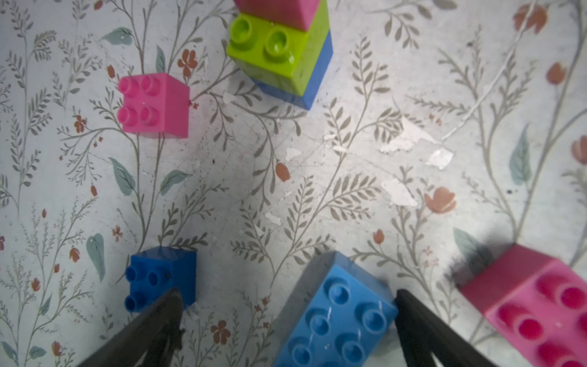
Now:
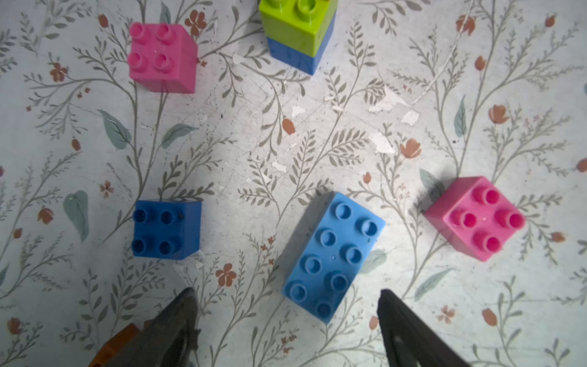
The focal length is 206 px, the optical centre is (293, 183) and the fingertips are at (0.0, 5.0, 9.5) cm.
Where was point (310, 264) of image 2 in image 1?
[298, 352]
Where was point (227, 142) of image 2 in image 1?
[219, 189]
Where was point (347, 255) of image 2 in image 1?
[343, 350]
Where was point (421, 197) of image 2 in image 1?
[456, 267]
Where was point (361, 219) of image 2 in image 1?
[362, 306]
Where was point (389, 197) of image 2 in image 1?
[408, 263]
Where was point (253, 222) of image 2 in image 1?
[246, 278]
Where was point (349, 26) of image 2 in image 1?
[354, 44]
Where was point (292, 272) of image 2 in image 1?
[282, 349]
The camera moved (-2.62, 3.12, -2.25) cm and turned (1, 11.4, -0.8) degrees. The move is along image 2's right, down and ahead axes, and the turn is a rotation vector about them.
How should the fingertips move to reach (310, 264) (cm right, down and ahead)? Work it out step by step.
Same point in image 1: (298, 352)
Lens distortion: small
With the camera's turn undone = (298, 352) rotated by (-1, -11.4, 0.8) degrees = (254, 361)
Parallax in y = 361 − 264 = 97 px
Pixels from centre = 361 − 183 = 178 px
Depth = (focal length × move down − pixels from centre × move ahead) ÷ parallax = (206 × 3.12 − 178 × (-2.25)) ÷ 97 = (642.72 − (-400.5)) ÷ 97 = 1043.22 ÷ 97 = 10.8 cm
Right of the camera ≈ 0.9 cm
Down from the camera ≈ 3.9 cm
From the fingertips = (right, down, depth) − fingertips = (0.9, 3.9, 10.8) − (0.0, 5.0, 9.5) = (0.9, -1.1, 1.3) cm
Between the fingers? no
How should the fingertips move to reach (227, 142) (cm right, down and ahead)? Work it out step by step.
Same point in image 1: (219, 189)
Lens distortion: small
With the camera's turn undone = (219, 189) rotated by (-1, -11.4, 0.8) degrees = (168, 192)
Parallax in x = 168 − 227 = -59 px
Pixels from centre = 168 − 293 = -125 px
Depth = (focal length × move right − pixels from centre × move ahead) ÷ parallax = (206 × (-2.62) − (-125) × (-2.25)) ÷ (-59) = (-539.72 − 281.25) ÷ (-59) = -820.97 ÷ (-59) = 13.9 cm
Right of the camera ≈ -4.5 cm
Down from the camera ≈ -2.6 cm
From the fingertips = (right, down, depth) − fingertips = (-4.5, -2.6, 13.9) − (0.0, 5.0, 9.5) = (-4.5, -7.6, 4.4) cm
Between the fingers? no
